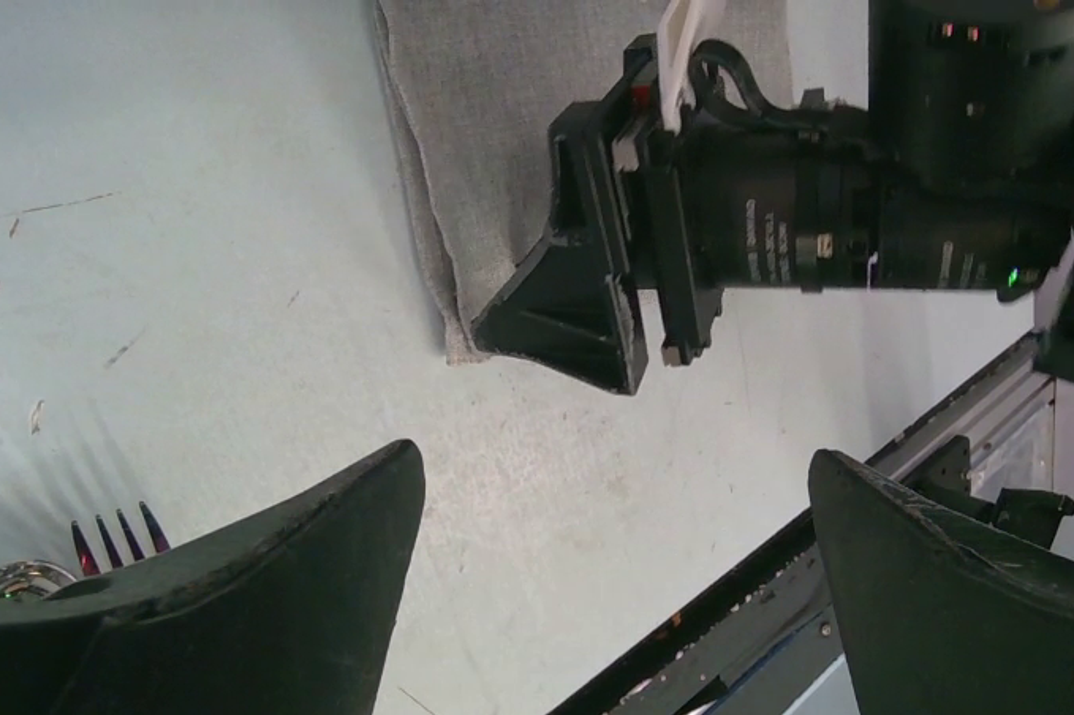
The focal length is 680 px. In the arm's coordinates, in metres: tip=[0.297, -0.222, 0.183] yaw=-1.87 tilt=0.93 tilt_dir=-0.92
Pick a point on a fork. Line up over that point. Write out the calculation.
Fork: at (147, 514)
Spot straight below the gripper: (358, 371)
Error right in the picture ≈ -0.079 m
Error up in the picture ≈ -0.045 m
Picture right, in the arm's axes = (cos(yaw), sin(yaw)) = (cos(-1.87), sin(-1.87)) = (-0.295, -0.956)
Picture up, in the arm's axes = (-sin(yaw), cos(yaw)) = (0.956, -0.295)
Move = error right · picture right + error up · picture up = -0.079 · (-0.295, -0.956) + (-0.045) · (0.956, -0.295) = (-0.020, 0.089) m
Target = tip + move = (0.297, -0.222) + (-0.020, 0.089) = (0.277, -0.133) m
Distance to move = √((-0.020)² + 0.089²) = 0.091 m
Lined up before moving (within 0.02 m)? 0.091 ≥ 0.02, so no
